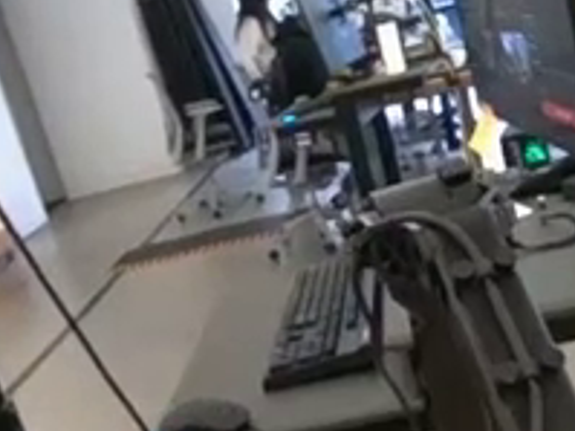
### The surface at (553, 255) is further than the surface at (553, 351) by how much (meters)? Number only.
0.76

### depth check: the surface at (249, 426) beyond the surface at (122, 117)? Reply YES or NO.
NO

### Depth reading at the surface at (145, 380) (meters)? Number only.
3.63

